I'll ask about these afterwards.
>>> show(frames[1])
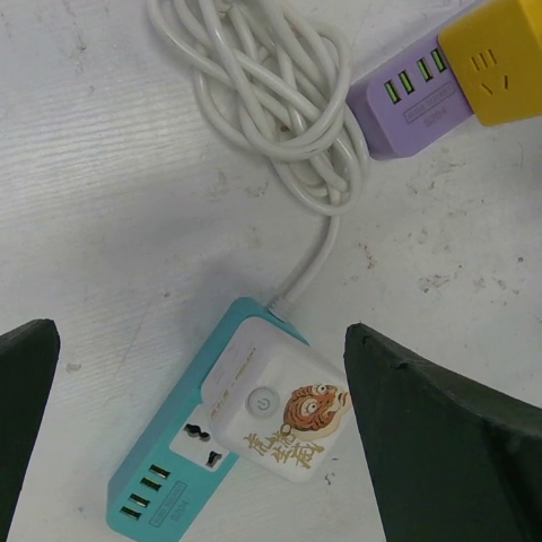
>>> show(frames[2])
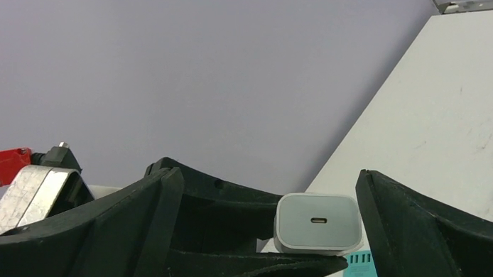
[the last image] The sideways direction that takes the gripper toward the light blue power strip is right.
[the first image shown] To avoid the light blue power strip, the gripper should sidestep right.
